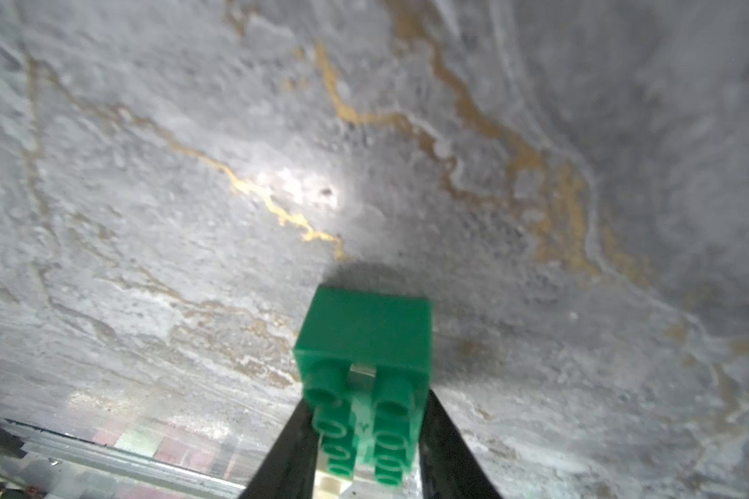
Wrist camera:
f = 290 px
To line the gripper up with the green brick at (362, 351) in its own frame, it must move 3.7 cm up.
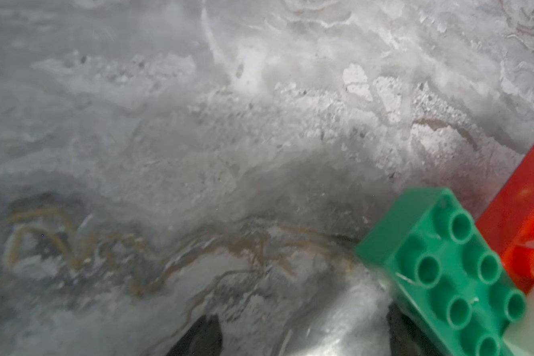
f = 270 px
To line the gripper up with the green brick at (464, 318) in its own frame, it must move 1.5 cm up.
